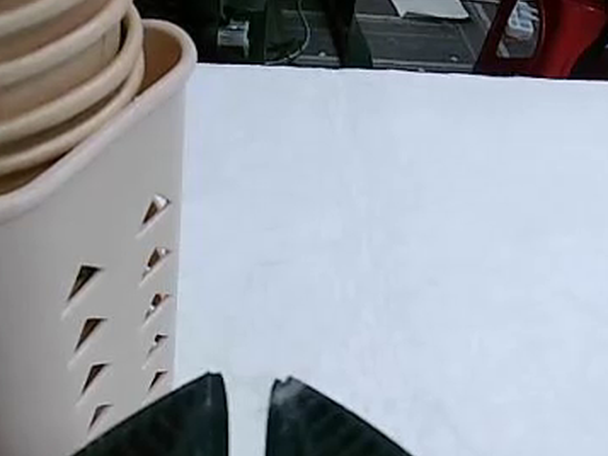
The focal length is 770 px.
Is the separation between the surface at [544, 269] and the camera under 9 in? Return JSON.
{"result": false}
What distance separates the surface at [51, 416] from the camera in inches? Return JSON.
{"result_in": 6.8}
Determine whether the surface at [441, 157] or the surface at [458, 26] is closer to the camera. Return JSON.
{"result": "surface at [441, 157]"}
